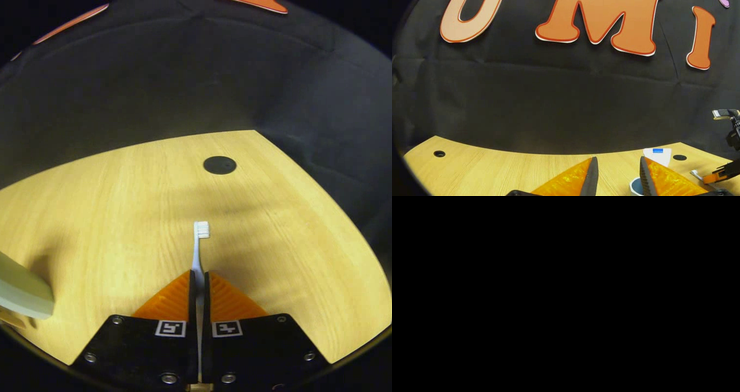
Euclidean distance the backdrop located at 598,97 to the point at 594,37 (cm)	19.7
deeper object, the point at 581,169 vs the backdrop located at 598,97	backdrop located at 598,97
the point at 674,47 z-depth (cm)	42.1
the point at 520,117 camera depth (cm)	45.7
farther from viewpoint the point at 700,179 vs the point at 659,82	point at 659,82
